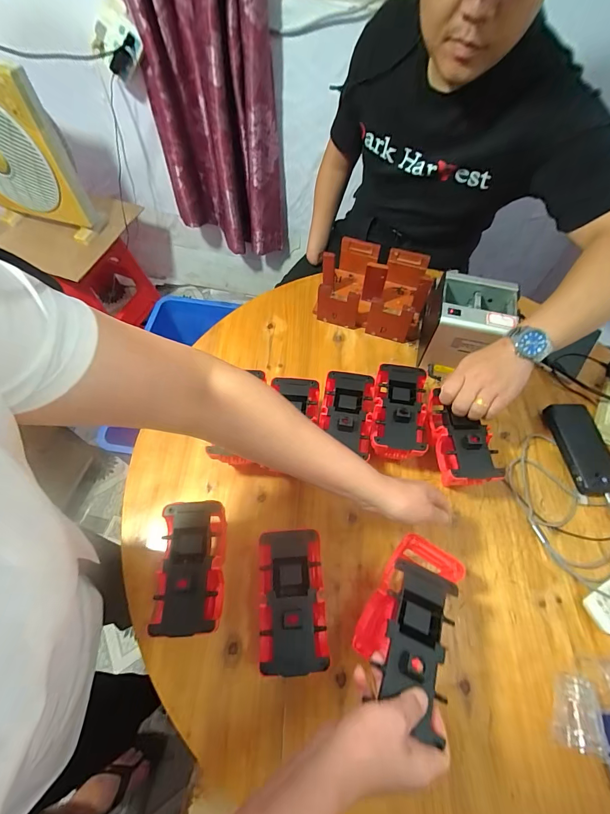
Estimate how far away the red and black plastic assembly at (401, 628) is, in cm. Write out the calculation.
Endpoints: (436, 546), (413, 737)
Physical span ≈ 20.7 cm
Span in the image = sqrt((436 - 413)^2 + (737 - 546)^2) = 192 px
Focal length ≈ 360 px
Depth = focal length * physical span / span in the image = 360 * 20.7 / 192 = 38.8 cm
